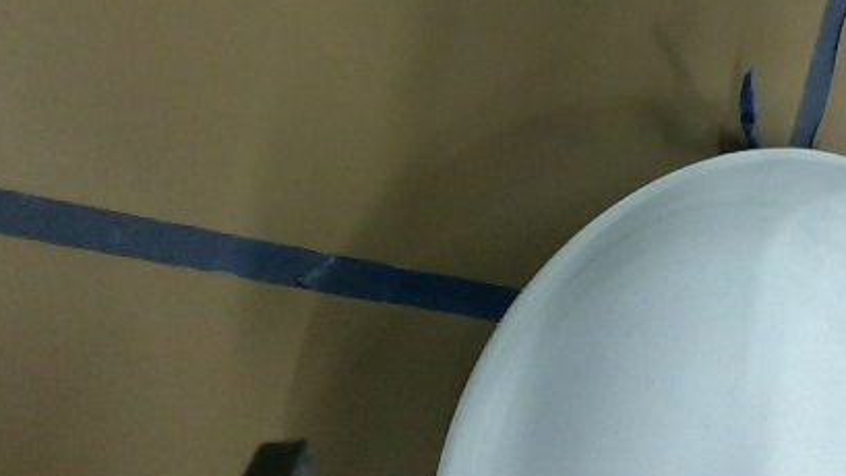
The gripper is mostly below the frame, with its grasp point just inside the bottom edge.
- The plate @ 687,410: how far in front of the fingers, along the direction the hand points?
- It's 4.8in.
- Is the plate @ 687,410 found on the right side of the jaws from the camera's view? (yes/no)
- Yes.
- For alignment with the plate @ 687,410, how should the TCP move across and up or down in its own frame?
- It's 1.4in right and 1.8in down.
